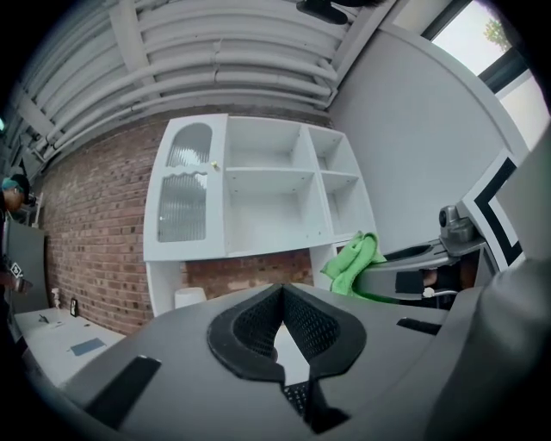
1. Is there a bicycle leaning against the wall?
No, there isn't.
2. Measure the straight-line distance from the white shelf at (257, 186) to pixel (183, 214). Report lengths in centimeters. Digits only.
36.6
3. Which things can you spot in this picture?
White cabinet, brick wall, green cloth, ceiling pipes, window, gripper fingers
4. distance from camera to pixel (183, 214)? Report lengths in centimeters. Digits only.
39.5
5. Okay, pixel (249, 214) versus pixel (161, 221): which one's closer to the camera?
pixel (161, 221)
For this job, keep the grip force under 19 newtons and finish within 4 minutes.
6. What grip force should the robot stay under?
The grip force should stay under 19 newtons.
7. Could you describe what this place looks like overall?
It is an indoor space seen through a wide fisheye lens, with a white cabinet mounted against a brick wall and white pipes running along the ceiling. A bright green cloth hangs on the right near some robotic equipment, and a dark gripper fills the lower middle of the view.
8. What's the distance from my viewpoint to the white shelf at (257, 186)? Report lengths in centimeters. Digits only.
64.0
